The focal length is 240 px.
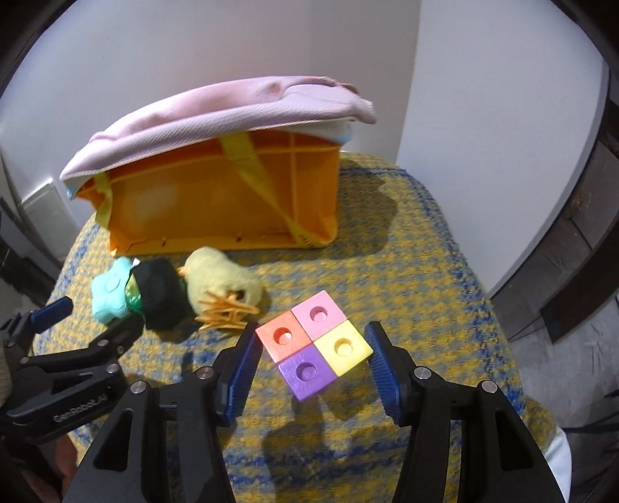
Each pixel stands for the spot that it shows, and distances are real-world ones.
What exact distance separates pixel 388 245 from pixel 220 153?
0.592 ft

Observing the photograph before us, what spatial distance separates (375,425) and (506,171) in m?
0.27

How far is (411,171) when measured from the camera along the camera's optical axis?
0.40 meters

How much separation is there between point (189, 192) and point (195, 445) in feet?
0.65

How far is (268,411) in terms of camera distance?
0.484 feet

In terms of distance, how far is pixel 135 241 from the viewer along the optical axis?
23.4 cm

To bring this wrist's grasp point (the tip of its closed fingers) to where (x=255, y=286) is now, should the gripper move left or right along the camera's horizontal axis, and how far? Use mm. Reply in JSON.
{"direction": "left", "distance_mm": 47}

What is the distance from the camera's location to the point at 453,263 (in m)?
0.23

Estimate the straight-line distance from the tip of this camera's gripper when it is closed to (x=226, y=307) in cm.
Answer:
7.3

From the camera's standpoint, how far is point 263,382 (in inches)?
6.38

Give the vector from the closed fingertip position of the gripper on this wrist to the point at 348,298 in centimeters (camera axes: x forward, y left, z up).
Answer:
(7.6, -3.1, 0.7)

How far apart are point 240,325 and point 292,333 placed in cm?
8.9

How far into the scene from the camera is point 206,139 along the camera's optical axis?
5.20 inches

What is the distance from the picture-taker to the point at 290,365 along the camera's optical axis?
0.10 m

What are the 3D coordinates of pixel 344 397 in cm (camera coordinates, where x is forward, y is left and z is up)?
(15.5, -2.4, -9.7)

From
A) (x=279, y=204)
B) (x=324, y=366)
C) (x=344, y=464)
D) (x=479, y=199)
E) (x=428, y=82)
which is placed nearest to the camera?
(x=324, y=366)

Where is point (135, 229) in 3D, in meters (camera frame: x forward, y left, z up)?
(0.217, 0.202, 0.041)

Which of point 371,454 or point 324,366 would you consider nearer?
point 324,366

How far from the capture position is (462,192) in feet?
0.86

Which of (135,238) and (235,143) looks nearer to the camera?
(235,143)

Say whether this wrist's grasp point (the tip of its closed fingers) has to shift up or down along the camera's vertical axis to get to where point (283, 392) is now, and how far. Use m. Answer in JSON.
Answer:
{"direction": "down", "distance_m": 0.057}

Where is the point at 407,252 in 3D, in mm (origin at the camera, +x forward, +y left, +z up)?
(234, -100, 13)

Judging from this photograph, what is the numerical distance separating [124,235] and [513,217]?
1.428 ft

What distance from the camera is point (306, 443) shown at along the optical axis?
0.13 metres

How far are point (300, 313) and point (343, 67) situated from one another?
1.343 ft

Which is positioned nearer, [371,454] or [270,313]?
[371,454]

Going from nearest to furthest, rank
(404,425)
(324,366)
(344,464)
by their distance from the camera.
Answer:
(404,425)
(324,366)
(344,464)
